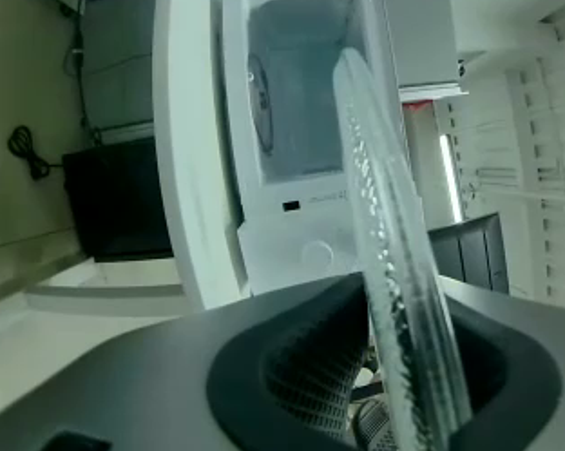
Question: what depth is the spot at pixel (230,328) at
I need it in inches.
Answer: 3.4 inches

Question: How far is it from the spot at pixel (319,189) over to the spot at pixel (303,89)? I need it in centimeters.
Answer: 32.7 centimeters

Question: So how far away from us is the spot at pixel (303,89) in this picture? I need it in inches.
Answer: 22.7 inches

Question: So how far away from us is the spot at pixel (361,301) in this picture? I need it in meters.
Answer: 0.103 meters

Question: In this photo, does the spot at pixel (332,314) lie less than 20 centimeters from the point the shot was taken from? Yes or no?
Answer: yes

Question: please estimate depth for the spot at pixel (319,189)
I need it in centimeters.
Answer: 37.5 centimeters

